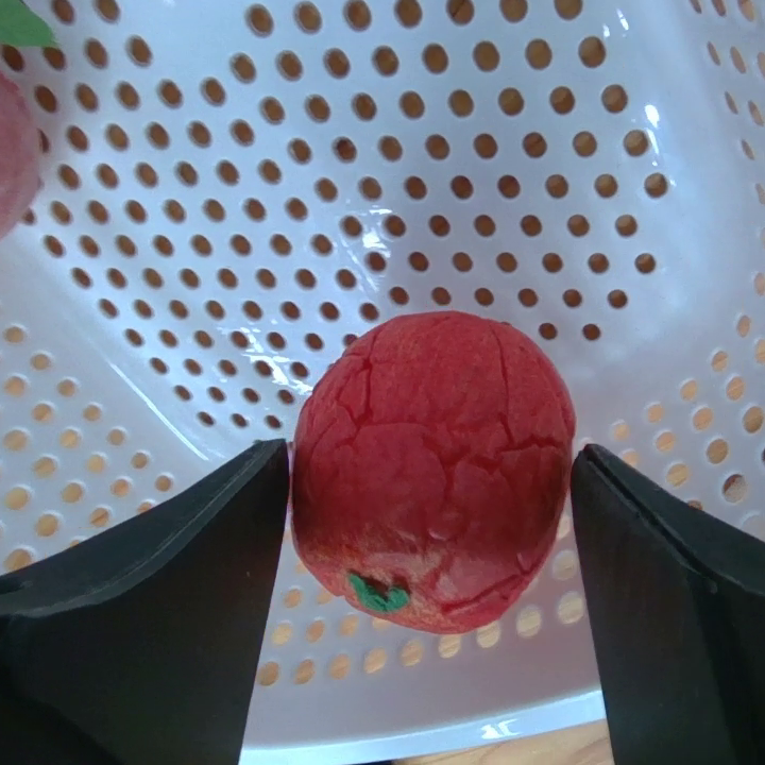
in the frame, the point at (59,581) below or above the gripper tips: below
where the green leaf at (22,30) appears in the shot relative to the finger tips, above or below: above
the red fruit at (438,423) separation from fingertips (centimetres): 2.7
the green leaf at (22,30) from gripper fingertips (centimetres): 14.1
